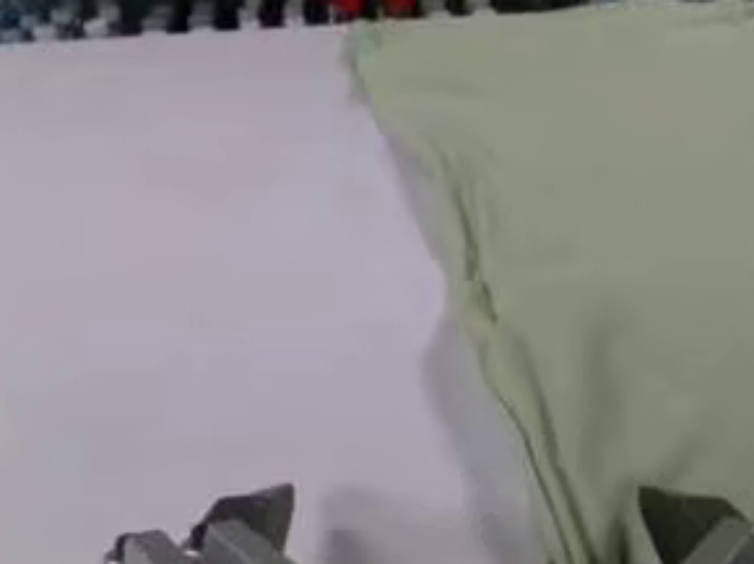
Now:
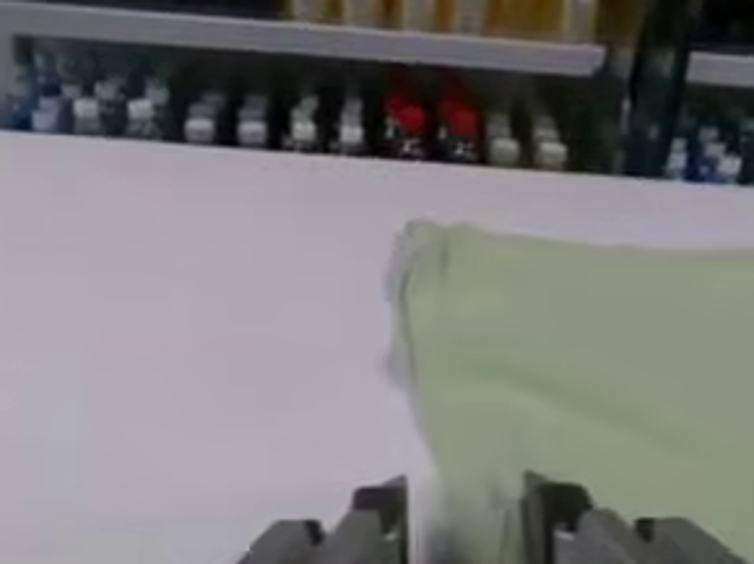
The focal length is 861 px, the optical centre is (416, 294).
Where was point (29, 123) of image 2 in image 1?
out of view
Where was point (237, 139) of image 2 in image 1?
hidden
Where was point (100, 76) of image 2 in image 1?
[54, 3]
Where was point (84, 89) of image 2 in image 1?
[41, 17]
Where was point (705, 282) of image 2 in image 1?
[538, 84]
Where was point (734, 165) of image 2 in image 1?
hidden
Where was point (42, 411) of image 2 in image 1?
[42, 221]
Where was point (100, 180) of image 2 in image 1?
[60, 72]
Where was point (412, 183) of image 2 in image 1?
[311, 42]
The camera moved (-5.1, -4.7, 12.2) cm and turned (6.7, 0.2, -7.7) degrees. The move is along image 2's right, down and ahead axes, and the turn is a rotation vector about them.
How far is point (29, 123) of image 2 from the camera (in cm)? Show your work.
Match in image 1: out of view, so can't triangulate
Depth by eye ≈ 120.6 cm
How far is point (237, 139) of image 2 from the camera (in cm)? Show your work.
Match in image 1: hidden, so can't triangulate
Depth by eye ≈ 123.8 cm
